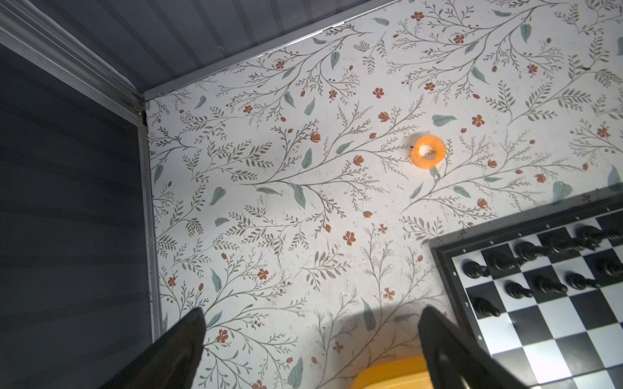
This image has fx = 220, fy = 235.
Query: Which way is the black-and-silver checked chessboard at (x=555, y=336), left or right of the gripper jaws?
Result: right
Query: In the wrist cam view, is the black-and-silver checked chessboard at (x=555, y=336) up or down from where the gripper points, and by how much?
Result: Just 13.7 cm down.
